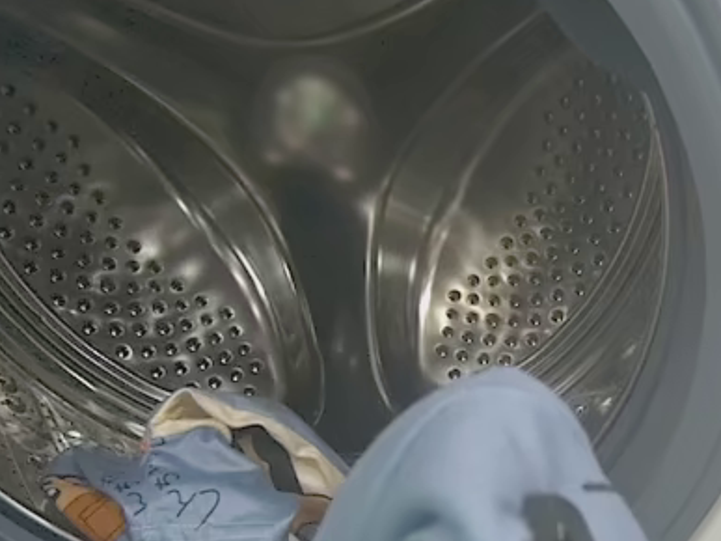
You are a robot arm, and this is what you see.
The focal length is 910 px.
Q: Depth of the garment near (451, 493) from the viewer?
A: Around 3.9 inches
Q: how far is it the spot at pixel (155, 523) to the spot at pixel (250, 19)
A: Around 13.1 inches
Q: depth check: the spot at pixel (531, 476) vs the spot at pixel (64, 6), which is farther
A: The spot at pixel (64, 6)
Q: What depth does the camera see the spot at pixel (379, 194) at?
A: Around 24.5 inches
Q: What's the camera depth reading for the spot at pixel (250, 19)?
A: Around 23.3 inches
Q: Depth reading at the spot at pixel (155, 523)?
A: Around 14.4 inches
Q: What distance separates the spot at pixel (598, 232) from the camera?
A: Around 25.0 inches
